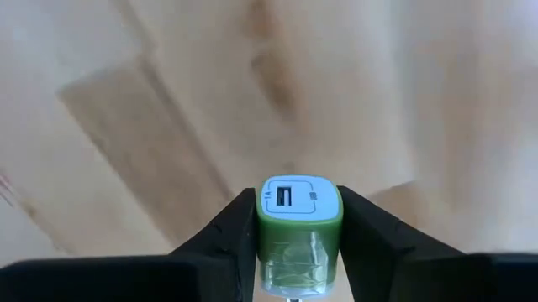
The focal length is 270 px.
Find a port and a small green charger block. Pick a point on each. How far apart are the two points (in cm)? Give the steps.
Port: pixel (289, 197), depth ~ 9.1 cm
Small green charger block: pixel (299, 243), depth ~ 8.3 cm
Offset across the image ~ 1.3 cm
Depth offset = 9.1 - 8.3 = 0.8 cm
Distance = sqrt(offset across the image**2 + depth offset**2) = sqrt(1.3**2 + 0.8**2) = 1.5 cm
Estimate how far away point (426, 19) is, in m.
0.107
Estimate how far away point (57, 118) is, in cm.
10.9
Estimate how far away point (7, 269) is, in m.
0.035
